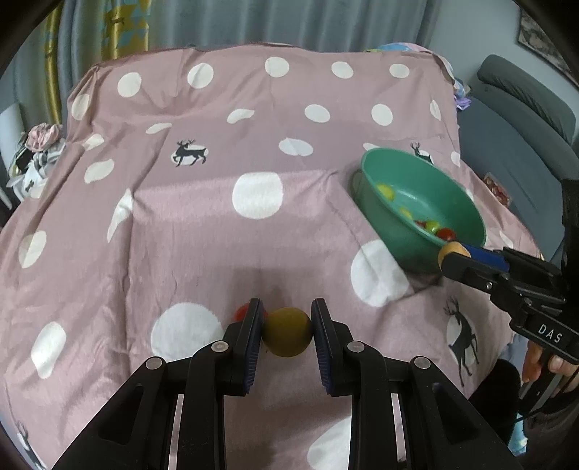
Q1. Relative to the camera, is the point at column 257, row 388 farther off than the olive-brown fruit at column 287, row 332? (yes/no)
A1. yes

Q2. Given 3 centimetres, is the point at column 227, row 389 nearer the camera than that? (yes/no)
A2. no

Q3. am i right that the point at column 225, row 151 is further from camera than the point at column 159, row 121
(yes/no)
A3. no

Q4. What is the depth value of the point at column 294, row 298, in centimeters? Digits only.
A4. 21.0

